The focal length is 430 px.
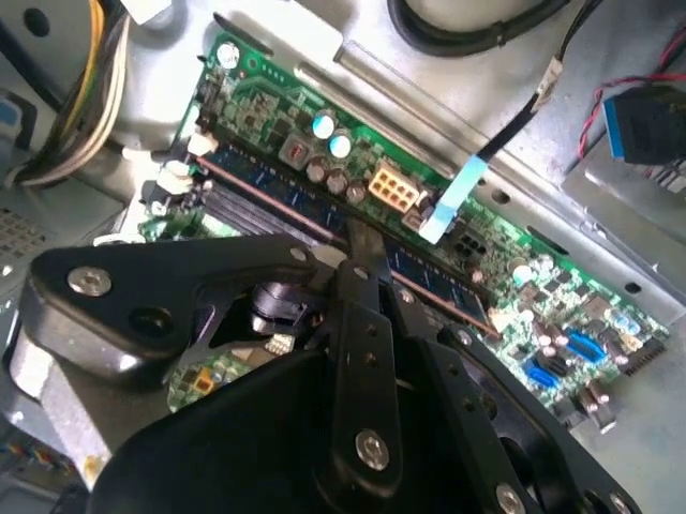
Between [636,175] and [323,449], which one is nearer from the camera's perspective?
[323,449]

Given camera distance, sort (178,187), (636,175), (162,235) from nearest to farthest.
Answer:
(636,175), (178,187), (162,235)

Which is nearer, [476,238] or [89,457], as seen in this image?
[89,457]

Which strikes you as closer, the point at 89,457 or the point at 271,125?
the point at 89,457

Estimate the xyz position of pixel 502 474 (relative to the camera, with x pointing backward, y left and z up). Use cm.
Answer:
(-6.8, -2.6, -3.6)

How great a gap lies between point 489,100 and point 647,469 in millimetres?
178

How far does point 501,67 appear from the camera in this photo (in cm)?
16.6

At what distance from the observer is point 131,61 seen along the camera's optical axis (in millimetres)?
169

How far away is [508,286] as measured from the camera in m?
0.197

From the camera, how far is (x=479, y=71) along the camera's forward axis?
0.548ft

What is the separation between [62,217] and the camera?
0.170 meters

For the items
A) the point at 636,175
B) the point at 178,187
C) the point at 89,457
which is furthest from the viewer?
the point at 178,187

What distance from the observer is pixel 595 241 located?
0.195 meters

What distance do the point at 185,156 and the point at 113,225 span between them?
0.056 m

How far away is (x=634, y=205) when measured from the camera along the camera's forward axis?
5.53 inches

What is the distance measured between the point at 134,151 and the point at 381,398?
154mm

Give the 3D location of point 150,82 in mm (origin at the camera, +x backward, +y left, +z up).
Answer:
(-173, 79, 71)

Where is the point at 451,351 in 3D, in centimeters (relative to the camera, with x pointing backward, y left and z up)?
(-9.7, -2.5, -2.2)

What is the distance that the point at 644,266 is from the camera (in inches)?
5.10

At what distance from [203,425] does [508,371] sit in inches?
3.10

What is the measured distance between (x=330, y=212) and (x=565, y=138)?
0.347ft

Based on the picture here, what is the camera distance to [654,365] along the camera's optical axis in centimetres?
20.7

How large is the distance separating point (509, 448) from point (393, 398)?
38mm
